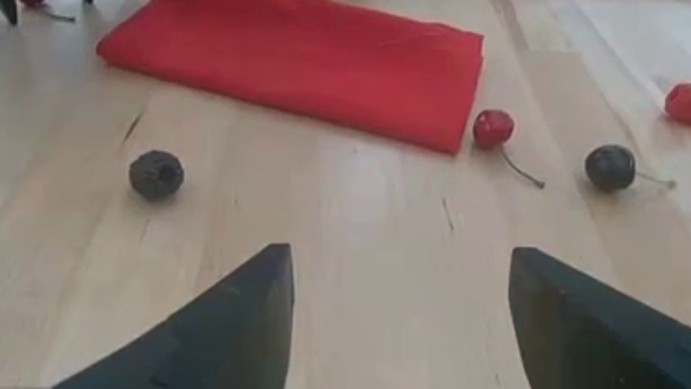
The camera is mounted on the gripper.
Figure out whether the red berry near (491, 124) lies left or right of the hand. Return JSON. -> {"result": "right"}
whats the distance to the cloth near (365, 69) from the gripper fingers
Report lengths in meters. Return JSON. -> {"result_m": 0.281}
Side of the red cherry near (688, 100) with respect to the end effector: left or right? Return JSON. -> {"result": "right"}
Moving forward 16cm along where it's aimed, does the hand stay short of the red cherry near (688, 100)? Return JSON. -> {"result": true}
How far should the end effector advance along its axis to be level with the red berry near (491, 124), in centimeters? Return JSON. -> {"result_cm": 22.9}
